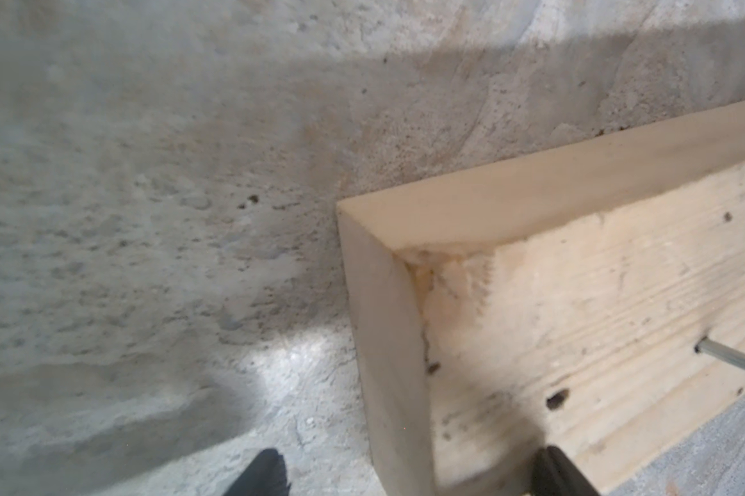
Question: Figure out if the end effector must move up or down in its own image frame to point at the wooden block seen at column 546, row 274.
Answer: up

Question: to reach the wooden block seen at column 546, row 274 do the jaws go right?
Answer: yep

